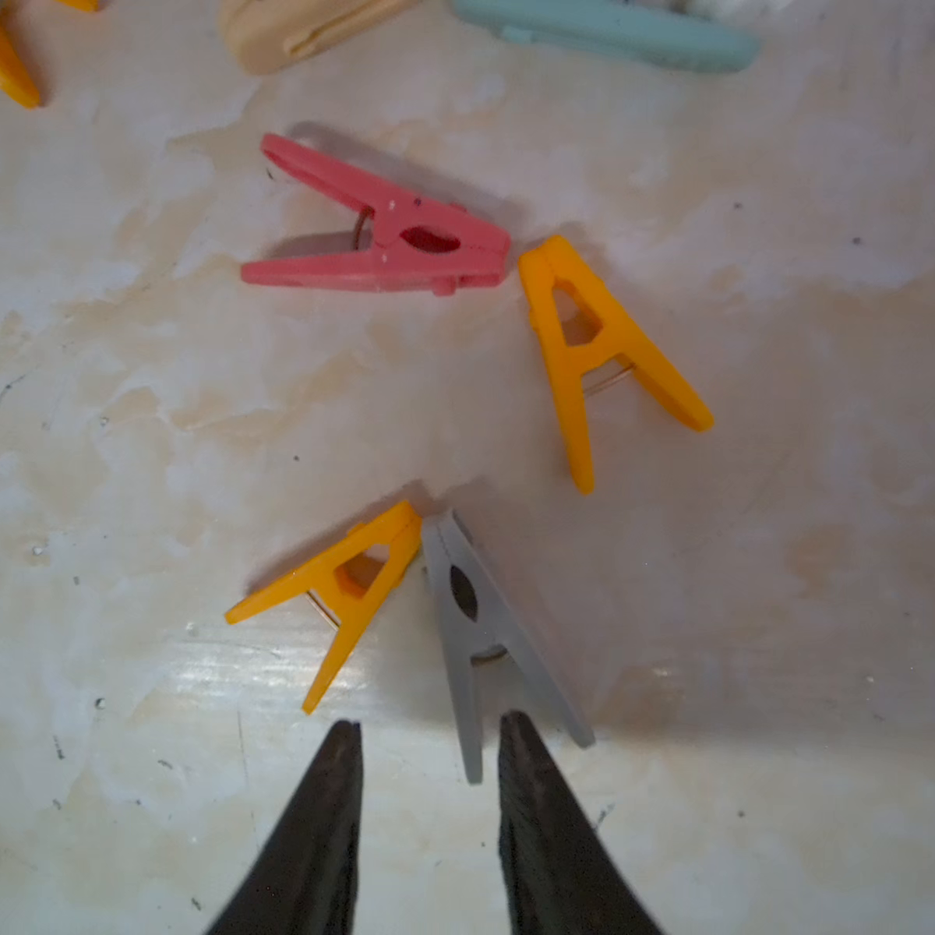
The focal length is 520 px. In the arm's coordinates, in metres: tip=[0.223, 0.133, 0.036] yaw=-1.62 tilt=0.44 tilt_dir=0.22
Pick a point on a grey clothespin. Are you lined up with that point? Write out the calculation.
Grey clothespin: pixel (482, 631)
Spot straight below the gripper: (453, 680)
Offset right in the picture ~ 0.007 m
Offset up in the picture ~ 0.012 m
Picture right, in the arm's axes = (cos(yaw), sin(yaw)) = (cos(-1.62), sin(-1.62)) = (-0.049, -0.999)
Picture up, in the arm's axes = (-sin(yaw), cos(yaw)) = (0.999, -0.049)
Move = offset right * picture right + offset up * picture up = 0.007 * (-0.049, -0.999) + 0.012 * (0.999, -0.049) = (0.012, -0.008) m
New position = tip + move = (0.223, 0.133) + (0.012, -0.008) = (0.235, 0.125) m
Distance to move = sqrt(0.012**2 + (-0.008)**2) = 0.014 m
Lined up (within 0.02 m)? 0.014 < 0.02, so yes
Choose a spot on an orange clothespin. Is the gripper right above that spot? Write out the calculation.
Orange clothespin: pixel (550, 267)
Spot straight below the gripper: (453, 680)
Offset right in the picture ~ 0.021 m
Offset up in the picture ~ 0.087 m
Picture right, in the arm's axes = (cos(yaw), sin(yaw)) = (cos(-1.62), sin(-1.62)) = (-0.049, -0.999)
Picture up, in the arm's axes = (-sin(yaw), cos(yaw)) = (0.999, -0.049)
Move = offset right * picture right + offset up * picture up = 0.021 * (-0.049, -0.999) + 0.087 * (0.999, -0.049) = (0.086, -0.025) m
New position = tip + move = (0.223, 0.133) + (0.086, -0.025) = (0.309, 0.108) m
Distance to move = sqrt(0.086**2 + (-0.025)**2) = 0.090 m
Lined up (within 0.02 m)? 0.090 >= 0.02, so no
